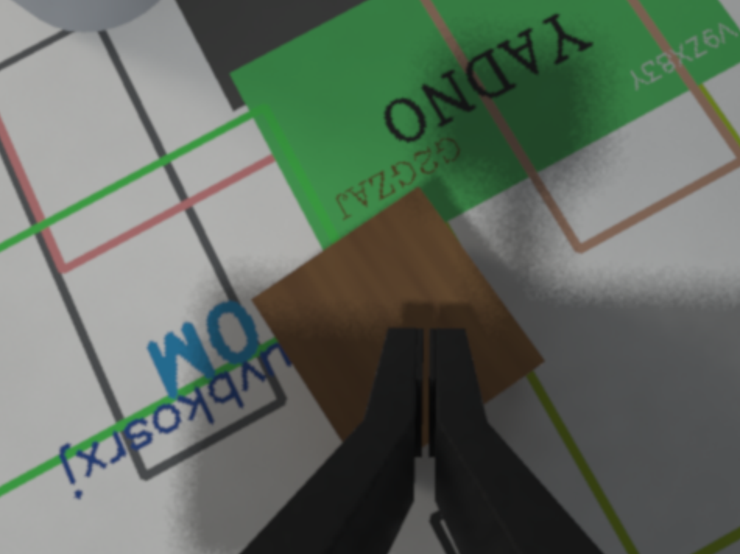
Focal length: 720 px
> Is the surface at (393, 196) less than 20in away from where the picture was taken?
Yep
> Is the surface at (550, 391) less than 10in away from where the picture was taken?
Yep
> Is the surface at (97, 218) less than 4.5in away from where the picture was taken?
Nope
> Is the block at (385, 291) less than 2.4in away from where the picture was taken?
Nope
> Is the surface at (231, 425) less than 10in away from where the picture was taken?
Yep
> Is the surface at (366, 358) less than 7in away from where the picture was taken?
Yep
